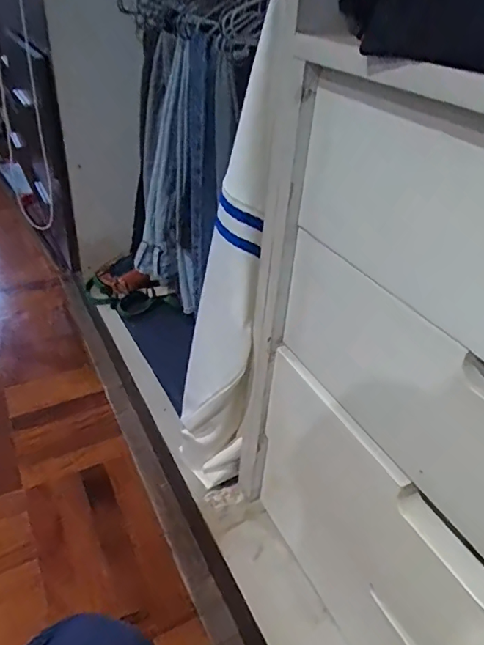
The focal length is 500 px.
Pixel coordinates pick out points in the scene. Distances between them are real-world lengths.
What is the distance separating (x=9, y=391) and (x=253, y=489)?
0.697m

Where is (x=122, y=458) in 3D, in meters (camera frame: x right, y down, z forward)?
(-0.244, 0.277, 1.019)

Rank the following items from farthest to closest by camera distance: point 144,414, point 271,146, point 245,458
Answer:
point 144,414 → point 245,458 → point 271,146

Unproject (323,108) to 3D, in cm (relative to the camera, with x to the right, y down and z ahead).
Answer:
(7.0, -18.5, 43.3)

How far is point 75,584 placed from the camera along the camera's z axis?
802mm

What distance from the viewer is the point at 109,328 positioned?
119.9 cm

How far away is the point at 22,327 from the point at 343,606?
105.6 cm

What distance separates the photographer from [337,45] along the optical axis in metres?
0.417

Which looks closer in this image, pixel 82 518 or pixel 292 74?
pixel 292 74

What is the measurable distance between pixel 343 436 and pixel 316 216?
0.942ft

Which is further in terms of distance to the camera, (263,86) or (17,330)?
(17,330)

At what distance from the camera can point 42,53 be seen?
1.080 metres

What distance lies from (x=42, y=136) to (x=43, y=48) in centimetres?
18.2

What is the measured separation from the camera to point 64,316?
50.61 inches

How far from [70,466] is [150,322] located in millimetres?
354

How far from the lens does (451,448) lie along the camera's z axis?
1.357ft

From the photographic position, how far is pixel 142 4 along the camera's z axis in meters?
0.830

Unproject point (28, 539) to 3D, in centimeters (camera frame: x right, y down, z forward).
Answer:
(-36.5, 37.2, 85.8)

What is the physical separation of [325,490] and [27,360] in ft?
2.950

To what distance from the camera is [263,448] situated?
2.312 feet

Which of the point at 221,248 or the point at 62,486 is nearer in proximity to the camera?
the point at 221,248

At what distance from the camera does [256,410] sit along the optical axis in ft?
2.237

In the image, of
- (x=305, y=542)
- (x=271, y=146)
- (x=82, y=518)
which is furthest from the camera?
(x=82, y=518)
